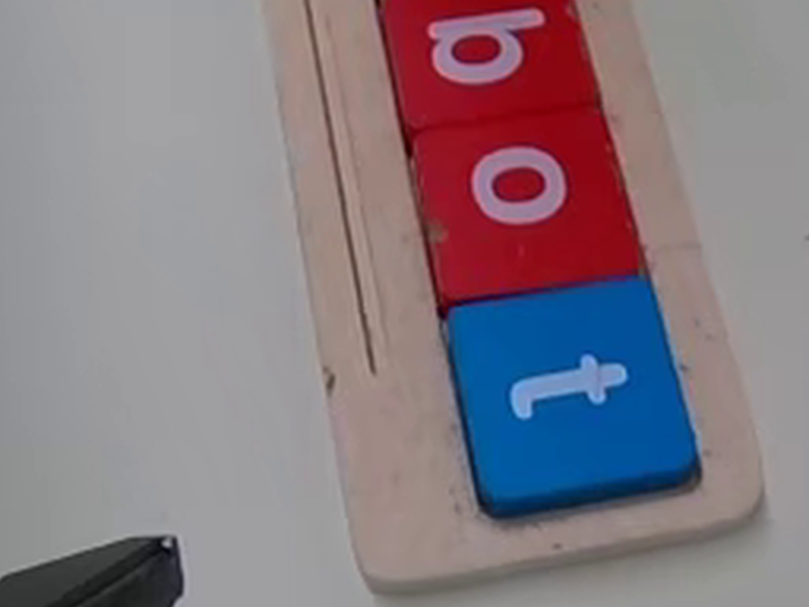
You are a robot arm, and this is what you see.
If someone accidentally deleted half the image and the blue tile at (567,371) vanished, which half went, right or left?
A. left
B. right

B

A caption banner slides in from one edge of the photo. From which edge, bottom or top, must it come to cover the blue tile at (567,371) before the red tile at (526,197)?
A. bottom
B. top

A

A graduated filter darkens the photo progressively toward its bottom edge. Which of the blue tile at (567,371) or the red tile at (526,197) gets darkened more?
A. the red tile
B. the blue tile

B

